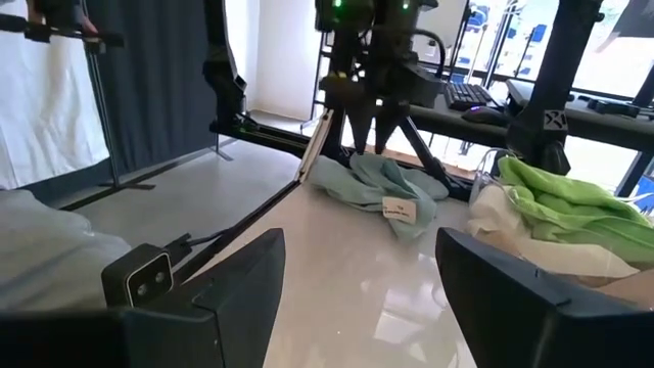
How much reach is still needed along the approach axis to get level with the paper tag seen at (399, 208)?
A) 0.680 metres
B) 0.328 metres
B
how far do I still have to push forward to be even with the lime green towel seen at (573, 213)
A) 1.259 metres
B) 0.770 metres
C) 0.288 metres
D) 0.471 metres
C
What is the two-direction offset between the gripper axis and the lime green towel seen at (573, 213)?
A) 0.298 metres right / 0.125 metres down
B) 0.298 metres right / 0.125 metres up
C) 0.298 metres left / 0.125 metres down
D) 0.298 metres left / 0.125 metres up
A
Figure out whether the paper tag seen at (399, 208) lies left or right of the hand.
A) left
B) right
B
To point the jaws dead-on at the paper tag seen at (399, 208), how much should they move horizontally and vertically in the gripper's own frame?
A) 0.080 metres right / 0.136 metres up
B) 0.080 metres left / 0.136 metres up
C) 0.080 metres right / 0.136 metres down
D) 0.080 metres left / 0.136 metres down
C
